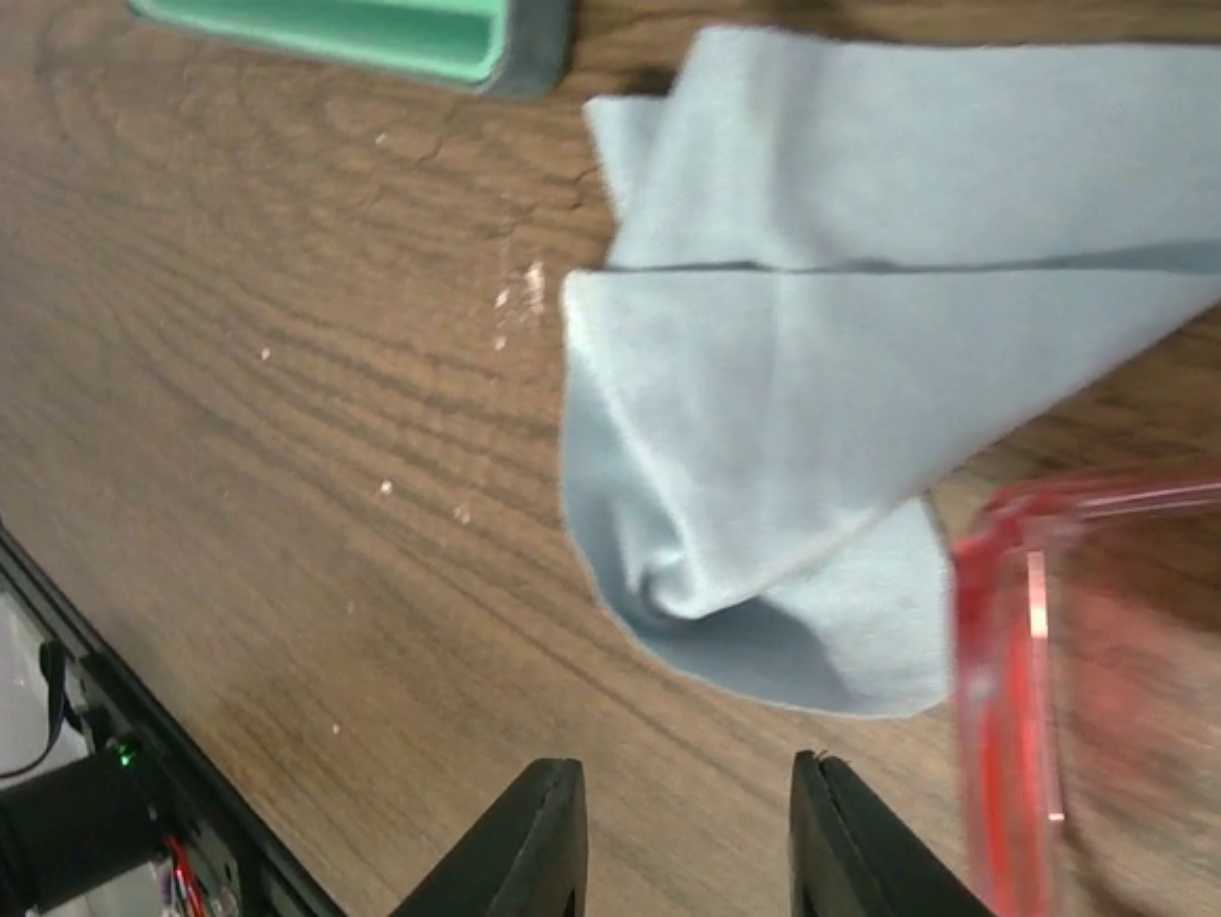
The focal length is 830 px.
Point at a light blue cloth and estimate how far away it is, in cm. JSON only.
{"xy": [884, 248], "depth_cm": 12.0}
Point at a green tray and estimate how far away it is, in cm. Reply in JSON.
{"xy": [491, 47], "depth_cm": 14.1}
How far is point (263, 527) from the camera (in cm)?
28.4
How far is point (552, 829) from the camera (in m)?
0.078
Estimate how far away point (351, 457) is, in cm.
23.4
